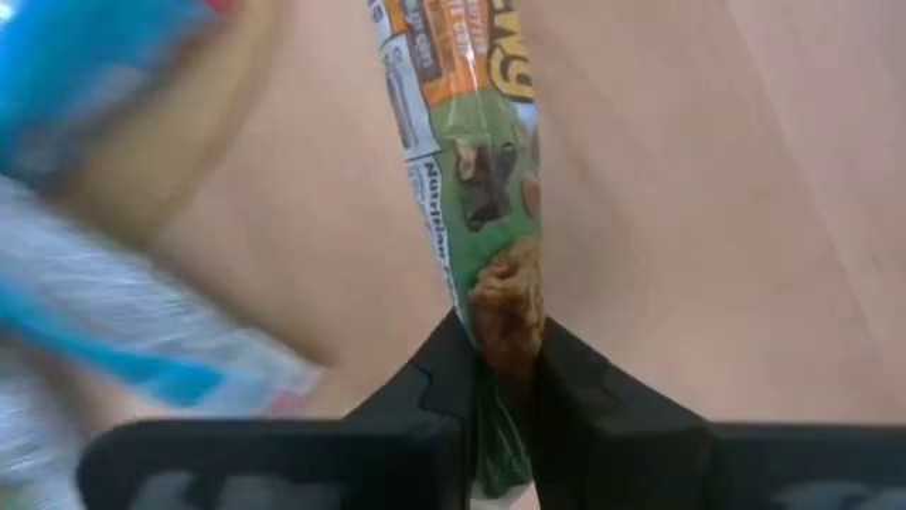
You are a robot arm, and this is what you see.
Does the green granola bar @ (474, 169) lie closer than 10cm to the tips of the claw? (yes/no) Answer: Yes.
